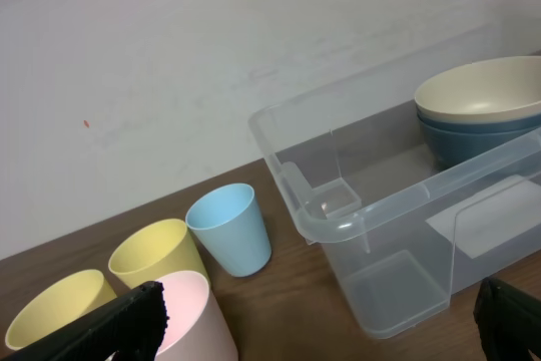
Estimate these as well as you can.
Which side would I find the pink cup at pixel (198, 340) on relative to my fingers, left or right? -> The pink cup at pixel (198, 340)? left.
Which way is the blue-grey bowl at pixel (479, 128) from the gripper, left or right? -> Right.
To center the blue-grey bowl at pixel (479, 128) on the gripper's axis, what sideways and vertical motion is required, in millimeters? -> To line the gripper up with the blue-grey bowl at pixel (479, 128) in its own frame, it should move 165 mm to the right and 23 mm down.
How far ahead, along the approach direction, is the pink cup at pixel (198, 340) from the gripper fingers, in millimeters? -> Looks like 78 mm.
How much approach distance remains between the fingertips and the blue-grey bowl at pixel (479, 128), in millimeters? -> 243 mm from the fingertips.
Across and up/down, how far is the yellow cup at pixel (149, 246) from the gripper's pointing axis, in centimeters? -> To center the yellow cup at pixel (149, 246) on the tool axis, the gripper moves 17.5 cm to the left and 14.2 cm down.
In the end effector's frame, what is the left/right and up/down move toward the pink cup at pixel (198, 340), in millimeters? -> To line the gripper up with the pink cup at pixel (198, 340) in its own frame, it should move 77 mm to the left and 120 mm down.
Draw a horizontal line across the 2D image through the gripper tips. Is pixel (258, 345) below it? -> Yes.
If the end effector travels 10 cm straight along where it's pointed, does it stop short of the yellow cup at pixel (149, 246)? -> yes
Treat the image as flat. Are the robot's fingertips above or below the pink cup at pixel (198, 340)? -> In the image, the robot's fingertips are above the pink cup at pixel (198, 340).
